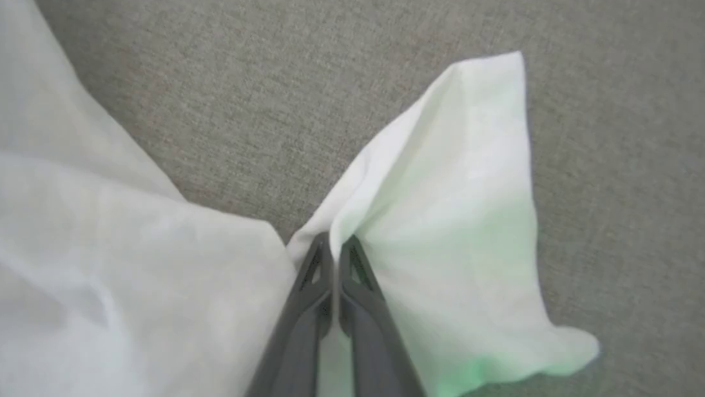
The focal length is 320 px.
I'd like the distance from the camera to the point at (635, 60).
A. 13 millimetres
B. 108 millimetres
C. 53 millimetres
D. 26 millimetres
B

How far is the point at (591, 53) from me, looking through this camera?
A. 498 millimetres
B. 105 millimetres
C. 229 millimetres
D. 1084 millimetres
B

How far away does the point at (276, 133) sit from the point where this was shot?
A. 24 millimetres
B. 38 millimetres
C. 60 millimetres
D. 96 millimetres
D

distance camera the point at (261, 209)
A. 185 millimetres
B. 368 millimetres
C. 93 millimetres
C

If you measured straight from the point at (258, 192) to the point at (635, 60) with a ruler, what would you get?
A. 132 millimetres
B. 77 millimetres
A

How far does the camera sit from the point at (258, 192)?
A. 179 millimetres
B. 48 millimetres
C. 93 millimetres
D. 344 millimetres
C

